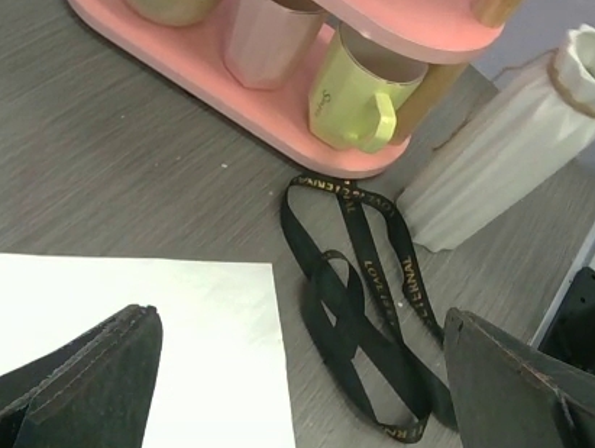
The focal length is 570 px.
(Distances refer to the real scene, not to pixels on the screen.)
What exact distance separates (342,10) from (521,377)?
363 millimetres

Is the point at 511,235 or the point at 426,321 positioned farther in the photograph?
the point at 511,235

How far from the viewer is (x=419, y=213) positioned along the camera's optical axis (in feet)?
1.804

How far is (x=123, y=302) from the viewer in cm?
44.5

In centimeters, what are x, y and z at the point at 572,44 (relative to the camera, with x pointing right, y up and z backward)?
(19.5, 12.7, -39.9)

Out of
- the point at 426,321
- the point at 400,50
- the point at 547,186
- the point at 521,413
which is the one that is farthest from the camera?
the point at 547,186

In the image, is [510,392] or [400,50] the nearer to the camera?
[510,392]

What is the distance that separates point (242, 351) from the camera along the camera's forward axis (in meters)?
0.456

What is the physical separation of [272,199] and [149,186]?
0.113m

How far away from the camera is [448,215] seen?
523mm

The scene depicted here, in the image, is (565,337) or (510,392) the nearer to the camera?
(510,392)

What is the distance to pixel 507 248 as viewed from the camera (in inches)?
24.18

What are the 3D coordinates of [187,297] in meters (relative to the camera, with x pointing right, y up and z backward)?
(-0.089, -0.060, -0.464)

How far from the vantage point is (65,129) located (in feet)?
1.648

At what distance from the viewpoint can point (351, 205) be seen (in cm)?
56.7

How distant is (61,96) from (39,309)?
0.661ft

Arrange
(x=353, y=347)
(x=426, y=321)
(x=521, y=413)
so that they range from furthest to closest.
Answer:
(x=426, y=321)
(x=353, y=347)
(x=521, y=413)

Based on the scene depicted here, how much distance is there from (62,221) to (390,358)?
0.298m

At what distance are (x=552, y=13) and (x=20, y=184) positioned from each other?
63.1cm

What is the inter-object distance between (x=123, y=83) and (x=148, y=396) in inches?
18.23

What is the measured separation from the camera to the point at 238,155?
1.807 feet

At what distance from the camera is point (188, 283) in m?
0.470

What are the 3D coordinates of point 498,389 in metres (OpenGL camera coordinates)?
(0.038, -0.031, -0.105)
